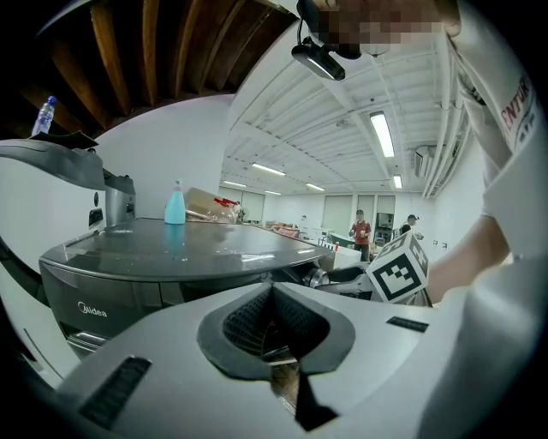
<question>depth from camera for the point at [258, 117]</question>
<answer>1.95 m</answer>
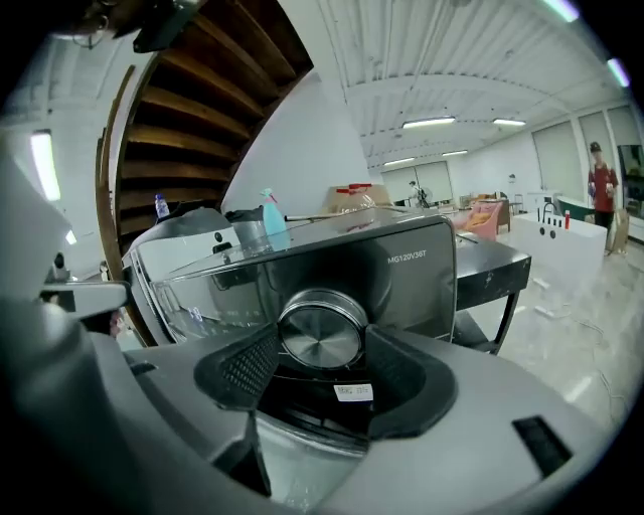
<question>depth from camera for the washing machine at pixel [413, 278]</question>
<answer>0.09 m</answer>
